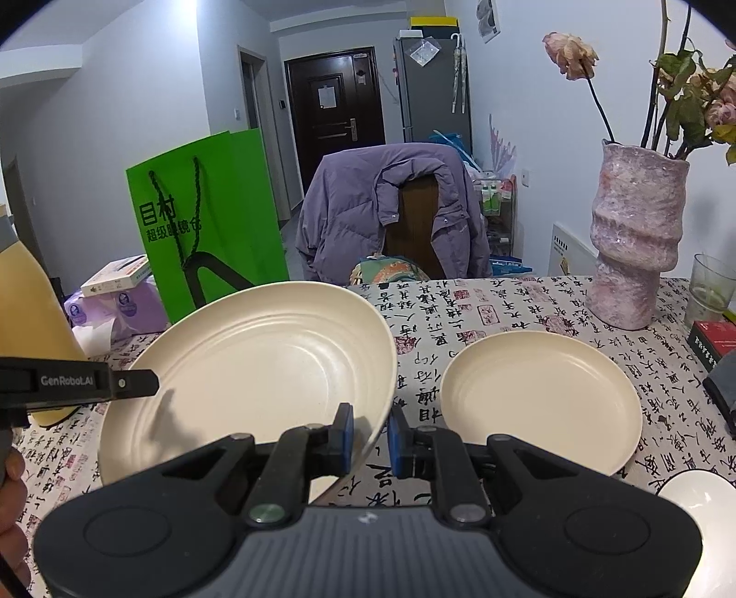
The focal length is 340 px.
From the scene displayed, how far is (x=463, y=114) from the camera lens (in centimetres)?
239.3

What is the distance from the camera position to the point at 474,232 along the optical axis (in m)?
1.05

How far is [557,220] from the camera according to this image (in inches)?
49.93

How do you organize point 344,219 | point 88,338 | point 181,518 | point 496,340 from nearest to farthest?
point 181,518, point 496,340, point 88,338, point 344,219

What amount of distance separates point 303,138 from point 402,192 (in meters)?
4.01

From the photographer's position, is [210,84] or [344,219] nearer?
[344,219]

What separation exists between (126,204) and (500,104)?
123.85 inches

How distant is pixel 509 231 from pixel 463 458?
206.9 cm

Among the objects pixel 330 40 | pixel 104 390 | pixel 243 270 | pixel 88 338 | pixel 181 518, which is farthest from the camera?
pixel 330 40

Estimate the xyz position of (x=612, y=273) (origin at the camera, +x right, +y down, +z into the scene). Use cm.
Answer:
(32.9, -8.0, 37.0)

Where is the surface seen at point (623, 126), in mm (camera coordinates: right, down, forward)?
(758, -613, 661)

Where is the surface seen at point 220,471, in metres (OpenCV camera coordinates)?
(-0.033, 0.031, 0.066)

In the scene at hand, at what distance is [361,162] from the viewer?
3.240 feet

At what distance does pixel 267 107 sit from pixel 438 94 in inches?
86.89

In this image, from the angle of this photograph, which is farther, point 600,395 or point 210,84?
point 210,84

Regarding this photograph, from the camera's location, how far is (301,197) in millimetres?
4492

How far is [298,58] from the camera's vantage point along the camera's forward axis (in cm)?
348.5

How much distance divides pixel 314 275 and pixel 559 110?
1.21m

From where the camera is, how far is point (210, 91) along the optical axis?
2.03 m

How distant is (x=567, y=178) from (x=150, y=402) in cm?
147.9

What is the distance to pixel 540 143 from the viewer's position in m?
1.27

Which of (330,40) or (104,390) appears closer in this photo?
(104,390)

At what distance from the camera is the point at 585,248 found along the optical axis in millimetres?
1035
